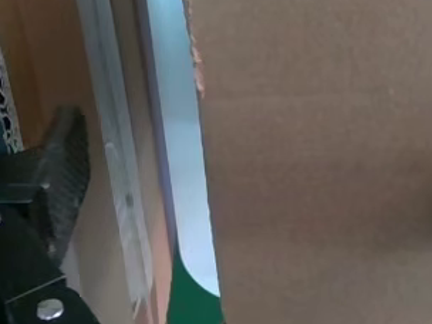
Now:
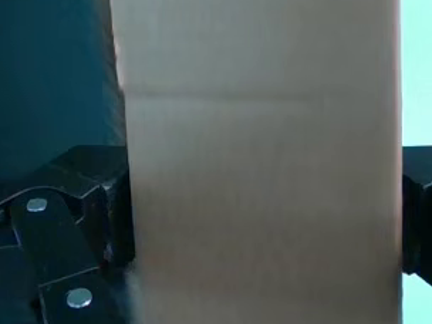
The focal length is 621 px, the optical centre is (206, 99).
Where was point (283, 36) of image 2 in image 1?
moved
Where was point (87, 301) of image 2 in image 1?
on the gripper
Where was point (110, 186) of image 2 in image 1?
on the gripper
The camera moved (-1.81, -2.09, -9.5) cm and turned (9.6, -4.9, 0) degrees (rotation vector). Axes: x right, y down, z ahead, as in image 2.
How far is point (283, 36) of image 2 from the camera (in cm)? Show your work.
Same point in image 1: it moved, so can't triangulate
Depth ≈ 11.6 cm
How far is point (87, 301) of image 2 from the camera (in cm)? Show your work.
Same point in image 1: it moves with the camera, so can't triangulate
Depth ≈ 9.2 cm
